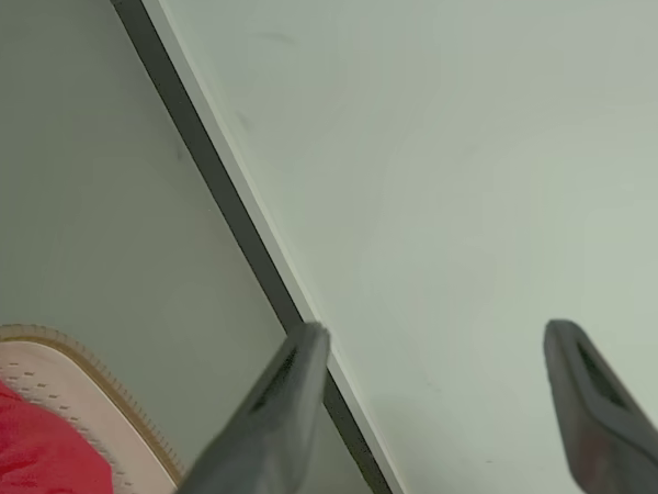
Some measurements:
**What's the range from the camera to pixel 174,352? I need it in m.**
Around 0.701 meters.

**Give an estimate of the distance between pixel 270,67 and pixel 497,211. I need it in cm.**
35.0 centimeters

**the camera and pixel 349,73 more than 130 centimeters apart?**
No

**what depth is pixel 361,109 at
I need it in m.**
Its depth is about 0.711 meters.

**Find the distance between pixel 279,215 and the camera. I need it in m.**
It's roughly 0.820 meters from the lens.

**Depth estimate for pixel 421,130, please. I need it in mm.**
Pixel 421,130 sits about 697 millimeters away.

